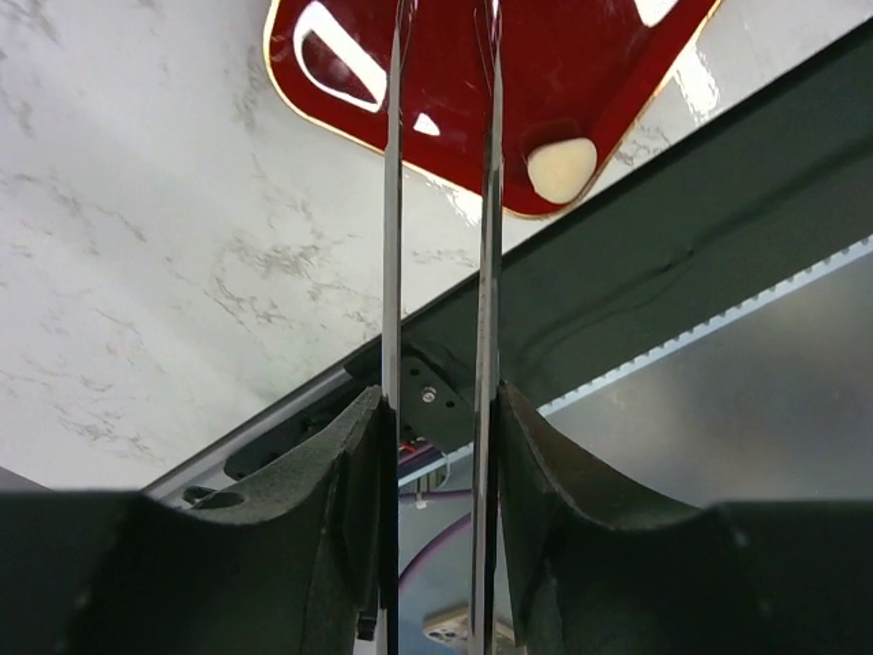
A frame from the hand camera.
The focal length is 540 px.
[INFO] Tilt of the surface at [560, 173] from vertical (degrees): 87 deg
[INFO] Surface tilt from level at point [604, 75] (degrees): 1 deg
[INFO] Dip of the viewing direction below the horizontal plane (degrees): 52 deg
